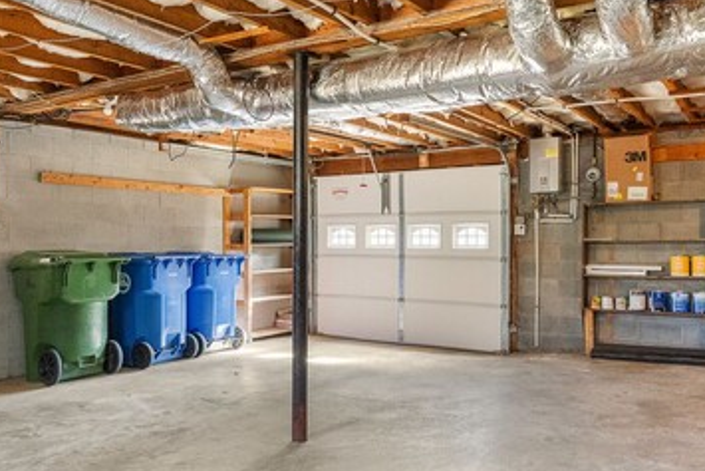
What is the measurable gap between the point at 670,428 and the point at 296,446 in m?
2.26

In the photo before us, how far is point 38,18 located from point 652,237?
17.9ft

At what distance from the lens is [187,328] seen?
6463 mm

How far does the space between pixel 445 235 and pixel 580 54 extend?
14.2ft

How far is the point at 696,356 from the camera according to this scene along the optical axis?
5790 millimetres

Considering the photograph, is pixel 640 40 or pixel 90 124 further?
pixel 90 124

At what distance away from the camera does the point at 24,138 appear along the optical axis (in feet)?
18.9

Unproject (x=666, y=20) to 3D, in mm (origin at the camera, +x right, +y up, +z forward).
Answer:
(1338, 906, 2797)

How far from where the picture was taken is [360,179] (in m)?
7.94

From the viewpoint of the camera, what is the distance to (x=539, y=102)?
5.32 meters

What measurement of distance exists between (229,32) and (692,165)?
4.67 meters

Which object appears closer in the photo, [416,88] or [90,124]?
[416,88]

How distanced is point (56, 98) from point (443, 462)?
380cm

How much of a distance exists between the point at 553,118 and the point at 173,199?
3887mm

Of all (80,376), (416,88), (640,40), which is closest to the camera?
(640,40)

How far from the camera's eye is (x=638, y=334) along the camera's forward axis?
20.8ft

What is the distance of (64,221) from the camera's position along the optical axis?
6.01m

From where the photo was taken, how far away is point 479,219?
7.05 metres

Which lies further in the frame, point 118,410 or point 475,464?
point 118,410

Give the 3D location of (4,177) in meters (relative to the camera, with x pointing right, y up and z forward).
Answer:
(-2.88, 0.46, 5.63)

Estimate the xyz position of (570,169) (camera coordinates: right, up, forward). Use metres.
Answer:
(2.26, 0.66, 6.72)

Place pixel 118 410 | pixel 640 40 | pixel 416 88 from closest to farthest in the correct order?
1. pixel 640 40
2. pixel 416 88
3. pixel 118 410

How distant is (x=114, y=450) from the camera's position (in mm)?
3541
